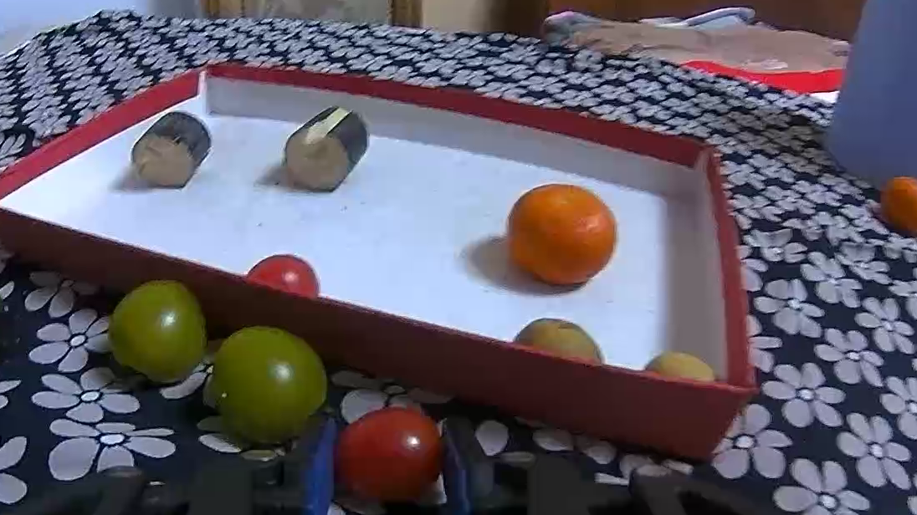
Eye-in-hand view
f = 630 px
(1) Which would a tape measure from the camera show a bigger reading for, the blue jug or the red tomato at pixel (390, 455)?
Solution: the blue jug
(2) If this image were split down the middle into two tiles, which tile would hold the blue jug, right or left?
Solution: right
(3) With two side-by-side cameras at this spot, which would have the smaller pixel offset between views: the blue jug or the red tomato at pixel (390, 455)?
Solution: the blue jug
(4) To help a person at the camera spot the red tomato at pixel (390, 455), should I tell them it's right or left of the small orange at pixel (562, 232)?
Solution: left
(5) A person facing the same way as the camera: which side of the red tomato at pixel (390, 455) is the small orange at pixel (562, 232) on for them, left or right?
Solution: right
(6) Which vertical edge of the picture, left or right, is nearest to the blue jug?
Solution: right
